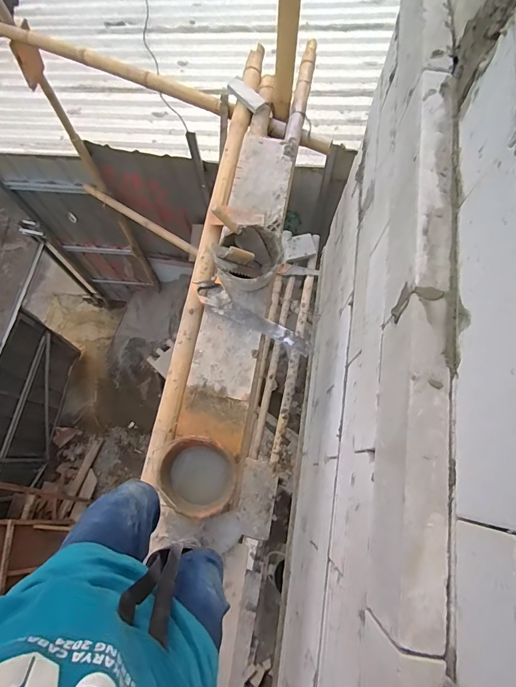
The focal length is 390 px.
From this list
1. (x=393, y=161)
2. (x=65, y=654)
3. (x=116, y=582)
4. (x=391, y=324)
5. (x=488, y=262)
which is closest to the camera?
(x=65, y=654)

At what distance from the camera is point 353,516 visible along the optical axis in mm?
953

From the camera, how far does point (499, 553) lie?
1.700 feet

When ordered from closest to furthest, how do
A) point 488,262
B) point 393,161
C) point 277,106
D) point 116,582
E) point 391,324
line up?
point 116,582, point 488,262, point 391,324, point 393,161, point 277,106

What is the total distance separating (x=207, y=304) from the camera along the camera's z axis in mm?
1483

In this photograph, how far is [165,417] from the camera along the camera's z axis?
142.2 centimetres

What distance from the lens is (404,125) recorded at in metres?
1.008

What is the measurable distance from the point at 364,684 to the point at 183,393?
0.958 metres

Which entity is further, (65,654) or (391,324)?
(391,324)

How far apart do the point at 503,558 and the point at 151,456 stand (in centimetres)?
112.1

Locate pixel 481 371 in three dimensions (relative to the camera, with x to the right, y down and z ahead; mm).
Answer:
(358, 44, 622)

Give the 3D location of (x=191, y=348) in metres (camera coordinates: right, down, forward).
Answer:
(-0.252, 0.019, 1.480)

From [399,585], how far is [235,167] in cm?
159.7

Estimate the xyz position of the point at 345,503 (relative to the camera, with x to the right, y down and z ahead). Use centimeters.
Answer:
(23.4, 42.8, 103.8)

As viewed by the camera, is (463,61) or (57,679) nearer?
(57,679)

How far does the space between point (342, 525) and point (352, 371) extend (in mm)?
451

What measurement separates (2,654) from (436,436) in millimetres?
643

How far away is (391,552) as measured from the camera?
67.2 cm

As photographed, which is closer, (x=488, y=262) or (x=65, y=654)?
(x=65, y=654)

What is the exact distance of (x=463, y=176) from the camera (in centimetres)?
80.0

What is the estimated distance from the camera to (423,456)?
0.666 metres

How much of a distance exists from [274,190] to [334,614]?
1.520 metres

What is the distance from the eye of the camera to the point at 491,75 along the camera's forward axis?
747 millimetres
